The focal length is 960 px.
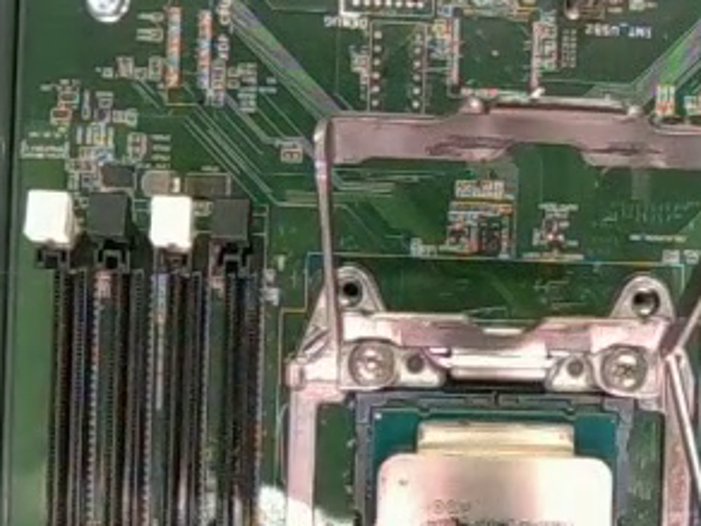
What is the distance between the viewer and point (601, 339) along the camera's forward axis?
6.90 inches

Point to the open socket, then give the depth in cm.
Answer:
(318, 464), 18.1 cm

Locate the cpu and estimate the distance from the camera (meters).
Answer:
[498,476], 0.173 meters

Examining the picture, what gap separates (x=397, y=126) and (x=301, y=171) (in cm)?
5.9

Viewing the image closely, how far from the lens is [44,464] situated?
0.604ft

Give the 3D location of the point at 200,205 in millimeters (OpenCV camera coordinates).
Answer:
(-27, -11, 177)

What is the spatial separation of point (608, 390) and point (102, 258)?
0.09 meters

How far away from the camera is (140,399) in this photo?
0.596ft

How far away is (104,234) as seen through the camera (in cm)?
16.6

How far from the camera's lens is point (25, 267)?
0.601ft

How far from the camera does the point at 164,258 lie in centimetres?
17.6

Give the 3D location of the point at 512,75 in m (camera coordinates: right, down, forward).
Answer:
(0.031, -0.036, 0.178)

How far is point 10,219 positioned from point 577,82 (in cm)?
10.9

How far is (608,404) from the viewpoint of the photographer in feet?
0.57

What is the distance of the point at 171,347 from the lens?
7.10 inches

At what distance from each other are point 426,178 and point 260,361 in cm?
4.6
